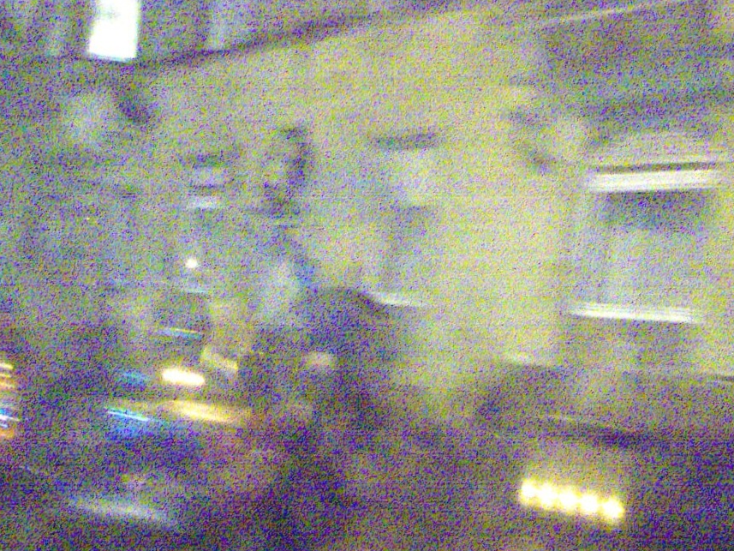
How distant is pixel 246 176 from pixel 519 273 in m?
5.08

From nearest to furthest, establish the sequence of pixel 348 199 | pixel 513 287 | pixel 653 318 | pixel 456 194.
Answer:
pixel 653 318 → pixel 513 287 → pixel 456 194 → pixel 348 199

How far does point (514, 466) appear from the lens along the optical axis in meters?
2.33

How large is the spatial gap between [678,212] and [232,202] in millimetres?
6684

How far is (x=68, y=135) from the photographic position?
49.4ft

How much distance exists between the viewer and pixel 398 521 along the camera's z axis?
6976 millimetres

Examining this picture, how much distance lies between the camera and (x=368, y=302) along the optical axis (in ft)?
32.4

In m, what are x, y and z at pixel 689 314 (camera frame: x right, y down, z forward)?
(3.31, 0.40, 8.72)

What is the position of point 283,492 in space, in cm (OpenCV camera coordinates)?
(-51, 129, 512)

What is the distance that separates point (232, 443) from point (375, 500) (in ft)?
10.2

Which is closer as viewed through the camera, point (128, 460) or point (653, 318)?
point (128, 460)

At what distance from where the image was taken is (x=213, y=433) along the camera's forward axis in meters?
4.60

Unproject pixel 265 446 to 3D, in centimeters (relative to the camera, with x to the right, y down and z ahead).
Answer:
(-57, 92, 470)

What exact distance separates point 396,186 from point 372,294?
142 cm

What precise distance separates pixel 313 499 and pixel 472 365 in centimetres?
315

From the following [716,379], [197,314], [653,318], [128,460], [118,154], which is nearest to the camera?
[128,460]

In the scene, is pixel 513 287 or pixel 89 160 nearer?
pixel 513 287

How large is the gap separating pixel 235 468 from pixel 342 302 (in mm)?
4917

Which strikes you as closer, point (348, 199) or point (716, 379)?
point (716, 379)

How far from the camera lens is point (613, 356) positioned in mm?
8885

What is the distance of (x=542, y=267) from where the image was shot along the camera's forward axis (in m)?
9.59

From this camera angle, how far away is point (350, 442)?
9130 millimetres

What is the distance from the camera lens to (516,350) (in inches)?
379
